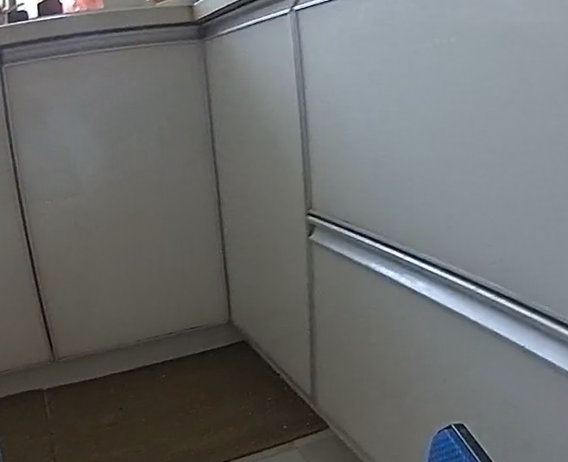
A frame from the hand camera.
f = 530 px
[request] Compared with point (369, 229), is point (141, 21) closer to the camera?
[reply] nope
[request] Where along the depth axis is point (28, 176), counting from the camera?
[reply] about 91.6 cm
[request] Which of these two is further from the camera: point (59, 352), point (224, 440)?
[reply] point (59, 352)
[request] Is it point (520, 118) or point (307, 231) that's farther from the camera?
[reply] point (307, 231)
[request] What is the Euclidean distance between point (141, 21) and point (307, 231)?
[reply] about 52.7 cm
